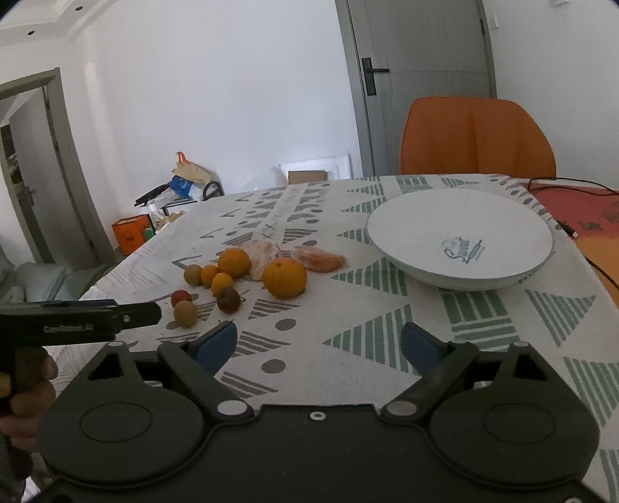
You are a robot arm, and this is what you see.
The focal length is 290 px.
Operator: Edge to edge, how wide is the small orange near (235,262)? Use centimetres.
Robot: The small orange near (235,262): about 3.9 centimetres.
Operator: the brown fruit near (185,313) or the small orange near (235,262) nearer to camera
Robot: It's the brown fruit.
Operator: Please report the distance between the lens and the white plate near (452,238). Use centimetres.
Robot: It's about 31.9 centimetres away.
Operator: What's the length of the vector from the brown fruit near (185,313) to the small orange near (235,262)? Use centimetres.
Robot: 8.3 centimetres or so.
